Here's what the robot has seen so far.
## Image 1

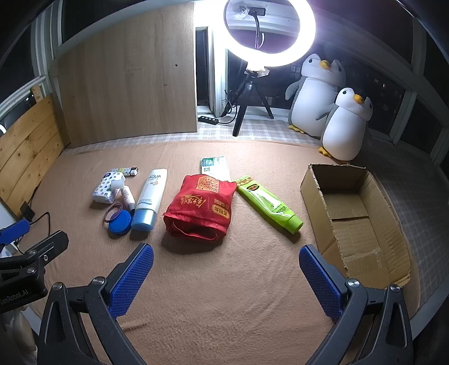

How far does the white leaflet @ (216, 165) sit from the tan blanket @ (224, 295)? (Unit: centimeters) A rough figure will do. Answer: 26 cm
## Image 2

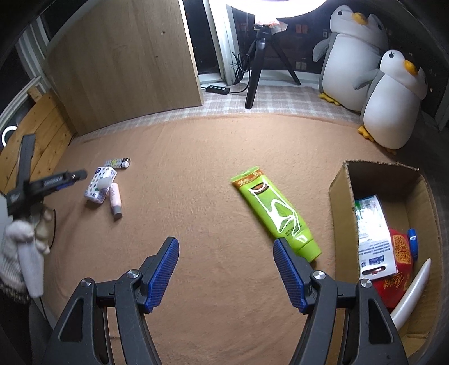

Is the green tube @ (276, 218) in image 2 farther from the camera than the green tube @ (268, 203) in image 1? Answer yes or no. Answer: no
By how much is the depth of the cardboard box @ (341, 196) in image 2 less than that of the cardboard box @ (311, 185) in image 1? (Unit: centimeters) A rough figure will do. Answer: 11 cm
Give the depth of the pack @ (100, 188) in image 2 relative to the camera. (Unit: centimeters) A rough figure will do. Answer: 27 cm
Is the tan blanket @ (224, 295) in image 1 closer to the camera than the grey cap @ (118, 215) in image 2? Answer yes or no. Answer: yes
